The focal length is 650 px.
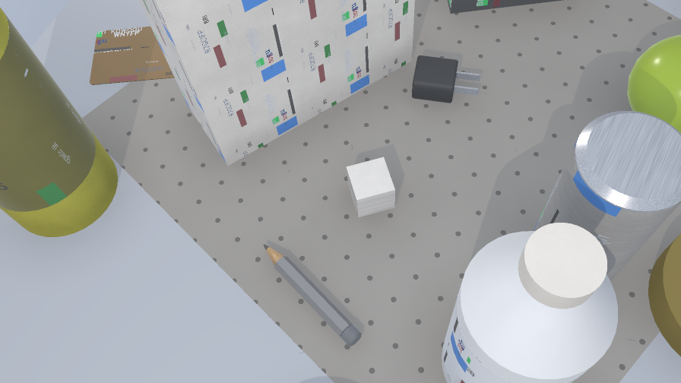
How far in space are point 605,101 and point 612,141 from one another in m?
0.186

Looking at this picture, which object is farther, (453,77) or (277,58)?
(453,77)

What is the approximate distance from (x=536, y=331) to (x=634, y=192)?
0.079 meters

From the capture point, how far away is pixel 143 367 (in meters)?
0.396

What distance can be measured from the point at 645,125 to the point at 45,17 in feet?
2.270

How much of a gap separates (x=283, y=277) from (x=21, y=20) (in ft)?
1.687

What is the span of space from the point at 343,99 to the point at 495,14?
142 millimetres

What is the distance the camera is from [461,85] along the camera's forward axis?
18.85 inches

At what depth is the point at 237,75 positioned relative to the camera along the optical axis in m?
0.391

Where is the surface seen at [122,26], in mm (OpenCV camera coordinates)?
(-177, -134, 528)

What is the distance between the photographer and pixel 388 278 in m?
0.413

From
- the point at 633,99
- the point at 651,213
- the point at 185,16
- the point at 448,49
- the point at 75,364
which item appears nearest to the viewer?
the point at 651,213

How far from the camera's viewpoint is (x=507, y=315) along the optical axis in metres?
0.263

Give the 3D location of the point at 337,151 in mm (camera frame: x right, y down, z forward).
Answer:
(-2, -28, 459)

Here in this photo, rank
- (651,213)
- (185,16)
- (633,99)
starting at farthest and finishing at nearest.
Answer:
(633,99)
(185,16)
(651,213)

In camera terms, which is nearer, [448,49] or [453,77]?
[453,77]

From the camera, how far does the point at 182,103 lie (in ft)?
1.599

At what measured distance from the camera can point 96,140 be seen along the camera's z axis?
433mm

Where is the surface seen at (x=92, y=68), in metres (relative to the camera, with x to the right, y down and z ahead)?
(-0.194, -0.096, 0.508)

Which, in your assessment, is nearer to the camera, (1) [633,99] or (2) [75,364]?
(2) [75,364]

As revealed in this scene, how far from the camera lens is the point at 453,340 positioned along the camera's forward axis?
1.061 feet

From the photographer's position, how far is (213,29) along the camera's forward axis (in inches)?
13.84

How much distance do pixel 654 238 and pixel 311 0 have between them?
0.262m
